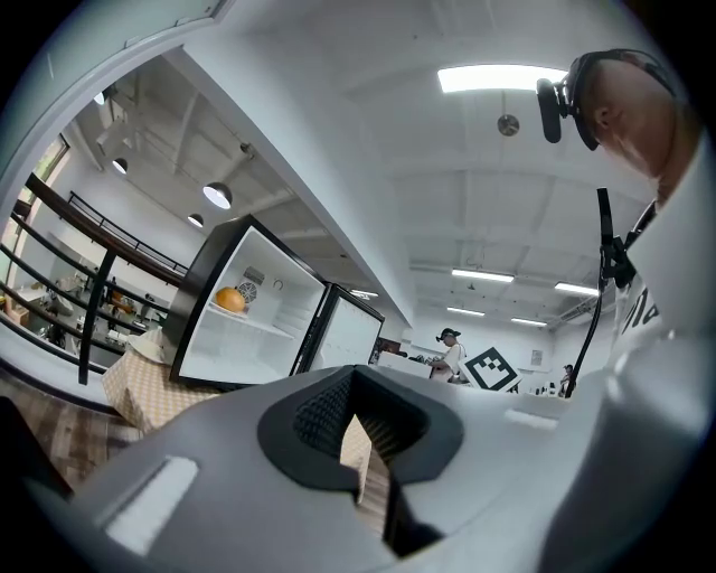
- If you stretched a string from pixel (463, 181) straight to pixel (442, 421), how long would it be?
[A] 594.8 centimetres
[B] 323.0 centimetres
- [B] 323.0 centimetres
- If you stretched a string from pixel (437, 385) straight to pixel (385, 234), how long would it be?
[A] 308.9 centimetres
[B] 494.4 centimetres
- [A] 308.9 centimetres
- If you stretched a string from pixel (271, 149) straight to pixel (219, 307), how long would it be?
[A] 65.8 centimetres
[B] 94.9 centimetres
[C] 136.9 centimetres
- [C] 136.9 centimetres
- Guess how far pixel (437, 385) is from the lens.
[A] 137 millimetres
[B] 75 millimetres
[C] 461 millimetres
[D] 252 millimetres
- [B] 75 millimetres
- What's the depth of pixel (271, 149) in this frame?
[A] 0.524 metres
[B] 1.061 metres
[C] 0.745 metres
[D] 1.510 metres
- [B] 1.061 metres
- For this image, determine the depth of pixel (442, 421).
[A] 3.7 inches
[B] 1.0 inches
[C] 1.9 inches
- [C] 1.9 inches
